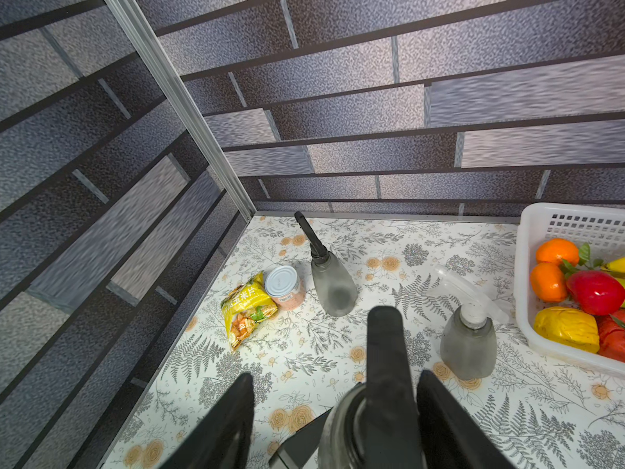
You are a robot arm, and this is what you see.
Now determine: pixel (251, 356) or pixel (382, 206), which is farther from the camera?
Pixel (382, 206).
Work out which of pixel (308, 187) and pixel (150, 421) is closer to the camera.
Pixel (150, 421).
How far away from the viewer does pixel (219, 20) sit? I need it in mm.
528 mm.
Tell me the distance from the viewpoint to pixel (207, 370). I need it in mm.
566 mm.
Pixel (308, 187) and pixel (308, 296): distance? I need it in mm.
304 mm.
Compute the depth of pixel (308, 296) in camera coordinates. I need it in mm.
606 mm.
